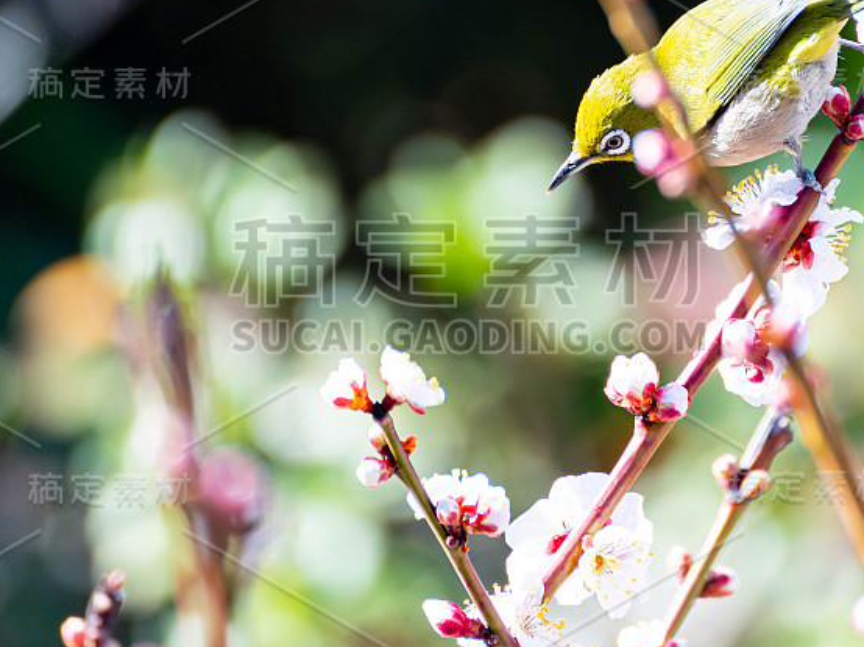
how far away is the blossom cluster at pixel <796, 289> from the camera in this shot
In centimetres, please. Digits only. 37.2
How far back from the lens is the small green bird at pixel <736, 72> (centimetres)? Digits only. 47.0
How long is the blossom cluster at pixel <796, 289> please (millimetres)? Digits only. 53
